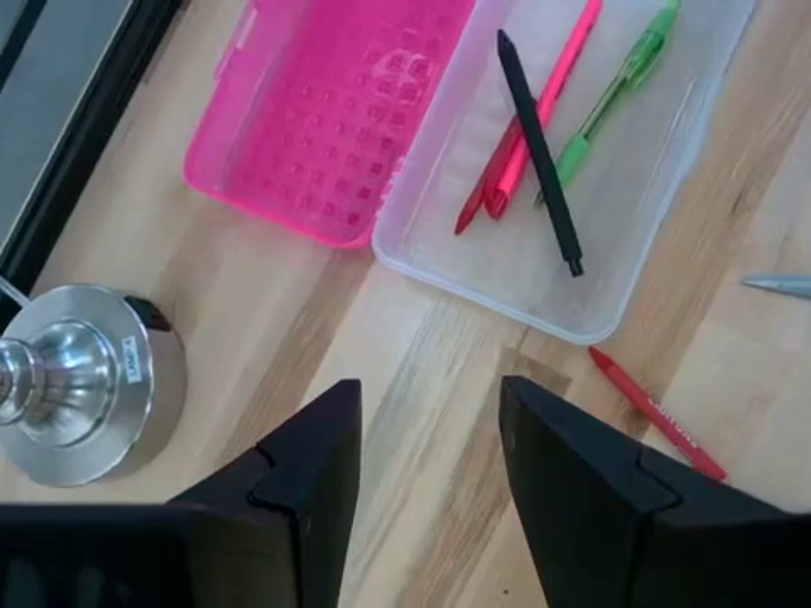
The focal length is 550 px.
Suppose the robot wants the black pen seen at <536, 154> to leave its view as fast as possible. Should it rotate the camera right or left?

left

If a sideways scanning beam hits the black pen seen at <536, 154> after the red pencil seen at <659, 414>, is it travelling toward the right or left?

left

Would turning the camera left reduce the error in centring the tray seen at <609, 203>?

no

Suppose a haze effect is added that grows stronger toward the bottom of the picture; which of the black pen seen at <536, 154> or the red pencil seen at <659, 414> looks hazier?

the red pencil

